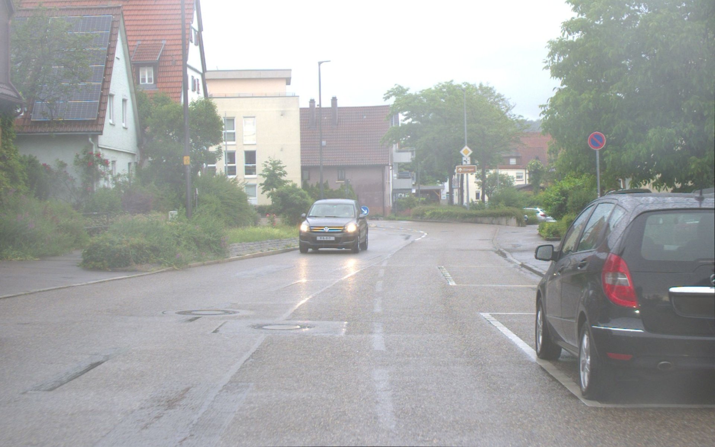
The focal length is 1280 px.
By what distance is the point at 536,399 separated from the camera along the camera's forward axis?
9888 mm

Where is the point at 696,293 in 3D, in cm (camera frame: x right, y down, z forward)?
(249, 54, 930)

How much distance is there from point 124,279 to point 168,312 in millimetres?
6999

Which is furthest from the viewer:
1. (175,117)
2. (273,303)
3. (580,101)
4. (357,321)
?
(175,117)

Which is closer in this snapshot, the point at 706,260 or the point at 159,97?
the point at 706,260

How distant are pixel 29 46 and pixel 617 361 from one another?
31.2 metres

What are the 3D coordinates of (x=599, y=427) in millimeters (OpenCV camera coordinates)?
(1734, 1472, 9061)

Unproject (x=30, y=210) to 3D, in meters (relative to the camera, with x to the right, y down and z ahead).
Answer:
(-8.16, -0.21, 32.09)

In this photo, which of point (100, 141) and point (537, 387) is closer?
point (537, 387)

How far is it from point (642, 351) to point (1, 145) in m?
26.3

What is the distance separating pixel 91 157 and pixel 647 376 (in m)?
37.1

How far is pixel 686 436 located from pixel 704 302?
1.11m

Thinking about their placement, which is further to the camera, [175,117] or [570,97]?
[175,117]

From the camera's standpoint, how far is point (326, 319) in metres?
16.2

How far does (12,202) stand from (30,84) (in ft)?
17.3

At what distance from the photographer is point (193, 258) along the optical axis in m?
27.7

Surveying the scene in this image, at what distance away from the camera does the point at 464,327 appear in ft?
50.2

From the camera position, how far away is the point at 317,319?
16.1m

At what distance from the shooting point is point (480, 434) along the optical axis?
332 inches

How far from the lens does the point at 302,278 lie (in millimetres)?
24656

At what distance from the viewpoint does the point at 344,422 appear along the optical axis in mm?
8836

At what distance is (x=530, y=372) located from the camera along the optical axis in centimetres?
1143

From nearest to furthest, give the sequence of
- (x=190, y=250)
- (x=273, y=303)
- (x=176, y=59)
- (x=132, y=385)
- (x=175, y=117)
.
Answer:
1. (x=132, y=385)
2. (x=273, y=303)
3. (x=190, y=250)
4. (x=175, y=117)
5. (x=176, y=59)
